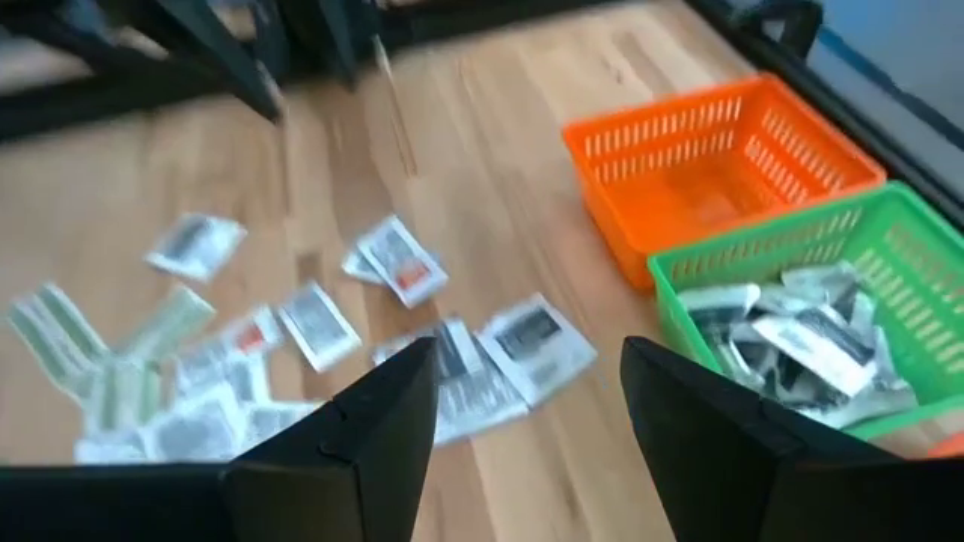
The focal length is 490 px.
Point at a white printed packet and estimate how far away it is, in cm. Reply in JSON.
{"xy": [320, 328], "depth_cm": 30.6}
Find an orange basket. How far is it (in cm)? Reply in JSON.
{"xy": [725, 157], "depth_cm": 35.9}
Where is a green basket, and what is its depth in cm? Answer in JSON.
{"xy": [878, 231], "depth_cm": 27.4}
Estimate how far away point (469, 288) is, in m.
0.317
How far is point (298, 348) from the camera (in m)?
0.301
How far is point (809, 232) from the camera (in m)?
0.272
